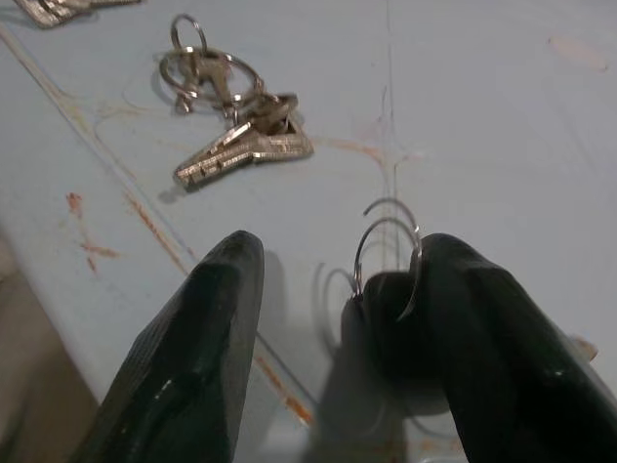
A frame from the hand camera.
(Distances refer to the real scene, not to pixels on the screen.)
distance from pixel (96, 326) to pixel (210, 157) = 5.8 centimeters
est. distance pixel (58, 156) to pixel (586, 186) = 20.6 centimeters
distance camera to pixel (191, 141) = 14.0 centimeters
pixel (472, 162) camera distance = 16.3 centimeters
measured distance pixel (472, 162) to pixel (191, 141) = 11.0 centimeters
